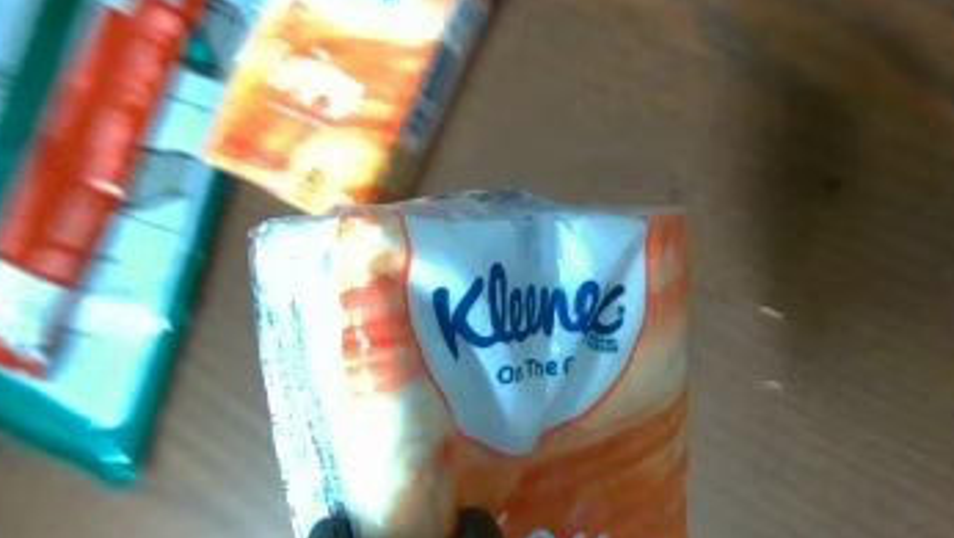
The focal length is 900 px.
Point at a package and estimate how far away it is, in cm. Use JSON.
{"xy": [373, 20], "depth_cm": 23.2}
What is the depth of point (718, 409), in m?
0.224
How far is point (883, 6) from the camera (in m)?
0.219
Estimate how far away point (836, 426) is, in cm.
21.5
